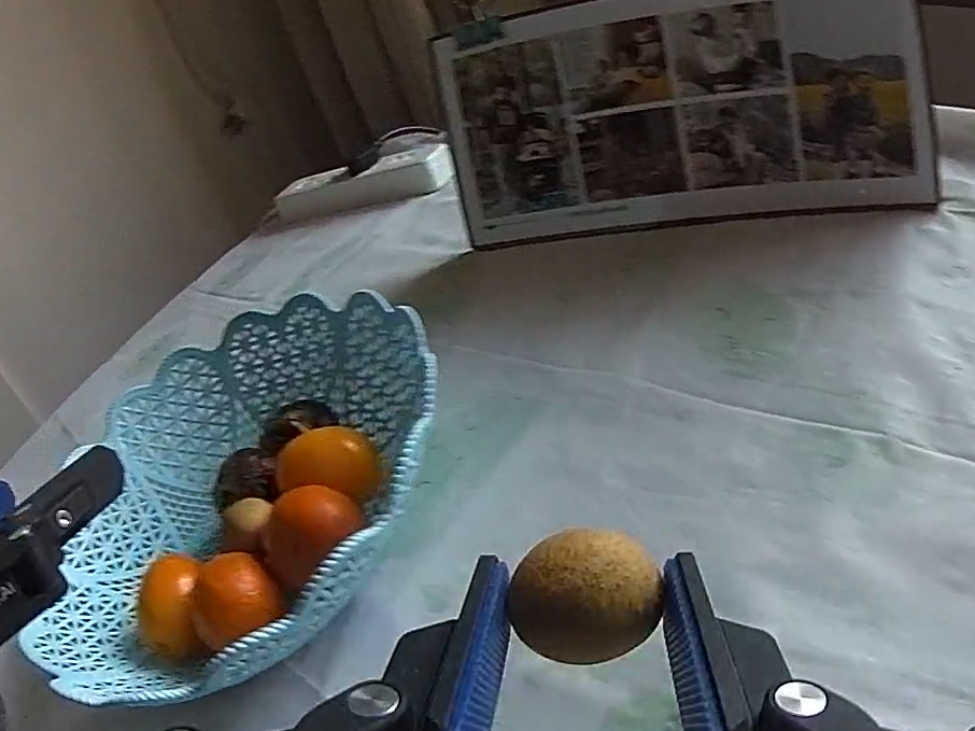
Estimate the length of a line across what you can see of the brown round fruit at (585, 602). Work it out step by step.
Physical size ~ 2.5 cm
Opposite edges: (585, 529), (585, 663)
Size in the image = 663 - 529 = 134 px
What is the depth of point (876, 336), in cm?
26.8
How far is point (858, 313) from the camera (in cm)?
28.3
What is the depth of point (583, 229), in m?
0.399
